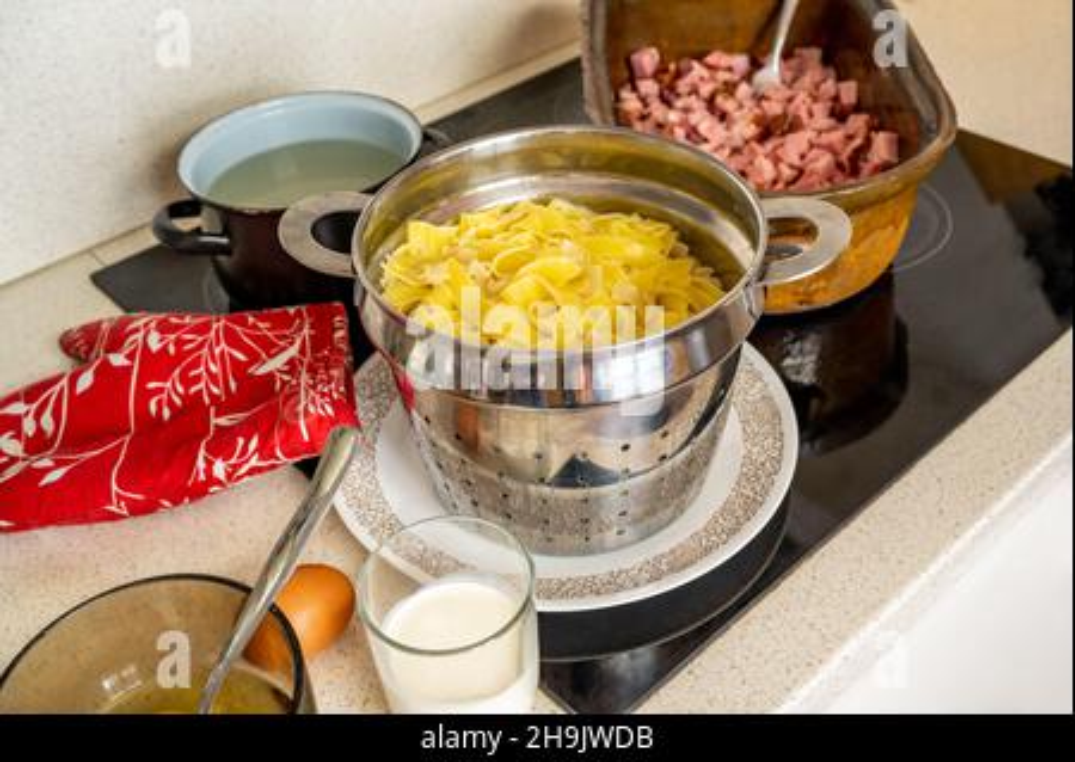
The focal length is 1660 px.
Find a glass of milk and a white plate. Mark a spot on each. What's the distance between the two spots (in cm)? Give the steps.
Glass of milk: at (452, 619), depth ≈ 79.4 cm
White plate: at (615, 572), depth ≈ 84.5 cm
Offset in the image plane ≈ 8.2 cm
Depth offset = 84.5 - 79.4 = 5.1 cm
Straight-line distance = √(offset in the image plane² + depth offset²) = √(8.2² + 5.1²) = 9.7 cm
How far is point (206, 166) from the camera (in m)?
1.036
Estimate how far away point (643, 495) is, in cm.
83.5
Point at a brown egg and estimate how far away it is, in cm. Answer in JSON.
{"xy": [306, 615], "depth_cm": 82.0}
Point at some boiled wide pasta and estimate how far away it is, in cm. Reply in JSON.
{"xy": [548, 275], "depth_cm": 85.2}
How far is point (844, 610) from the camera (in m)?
0.849
